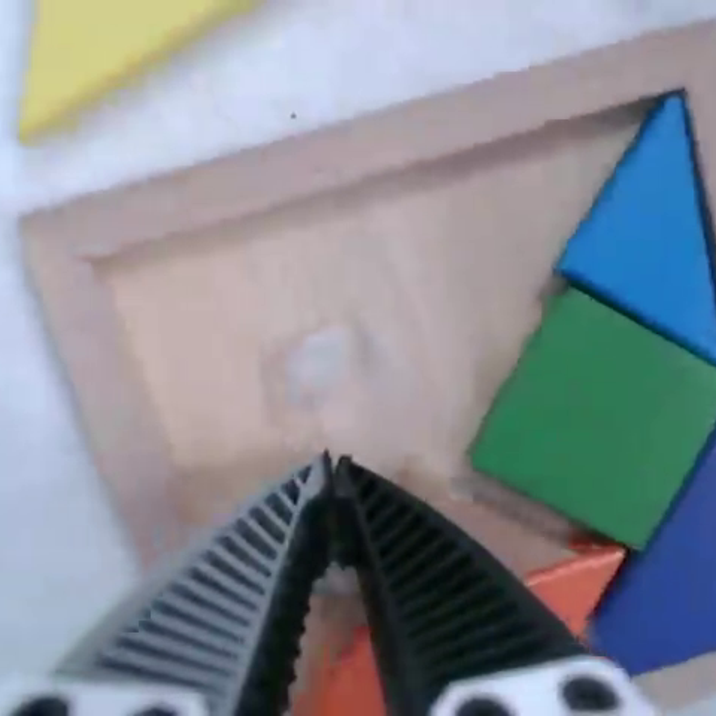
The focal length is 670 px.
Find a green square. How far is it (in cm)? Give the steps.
Position in the image: (604, 413)
Edges: (514, 372), (689, 469)
Size in the image = √((689 − 514)² + (469 − 372)²) = 200 px
Actual size ≈ 3.5 cm
Depth = focal length × actual size / size in the image = 670 × 3.5 / 200 = 11.7 cm
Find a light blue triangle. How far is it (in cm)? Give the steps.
Position in the image: (637, 252)
Edges: (564, 253), (703, 230)
Size in the image = √((703 − 564)² + (253 − 230)²) = 141 px
Actual size ≈ 2.4 cm
Depth = focal length × actual size / size in the image = 670 × 2.4 / 141 = 11.4 cm
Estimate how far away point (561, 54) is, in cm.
11.8
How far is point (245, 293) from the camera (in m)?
0.118
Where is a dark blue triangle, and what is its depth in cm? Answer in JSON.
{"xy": [710, 588], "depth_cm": 12.4}
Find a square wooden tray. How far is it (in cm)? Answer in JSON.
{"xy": [333, 287], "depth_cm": 11.9}
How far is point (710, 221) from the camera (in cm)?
11.5
